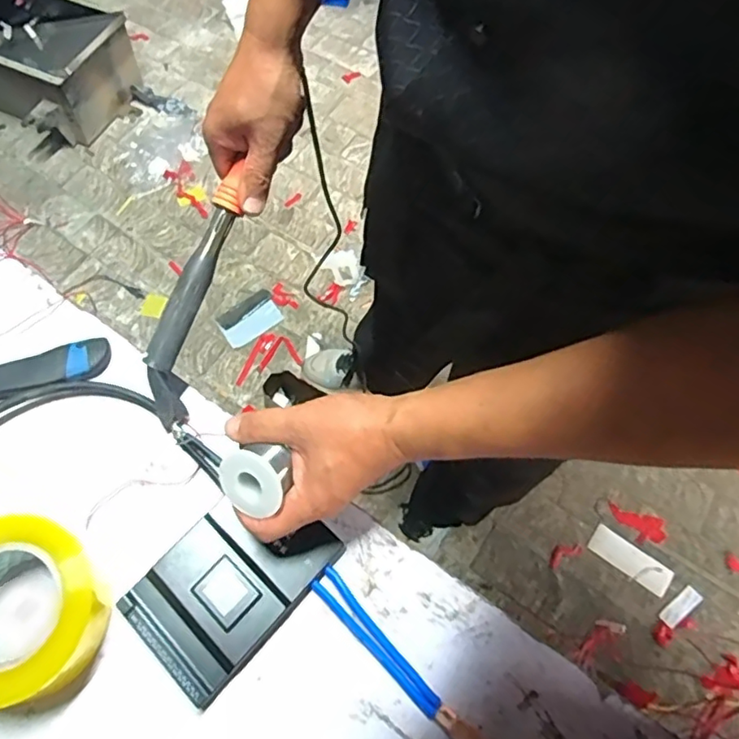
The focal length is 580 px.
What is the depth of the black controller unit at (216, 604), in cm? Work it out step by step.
Edges: (340, 540), (194, 703)
Real size ≈ 17.9 cm
Size in pixels = √((340 - 194)² + (703 - 540)²) = 219 px
Depth = focal length × real size / size in pixels = 580 × 17.9 / 219 = 47.4 cm
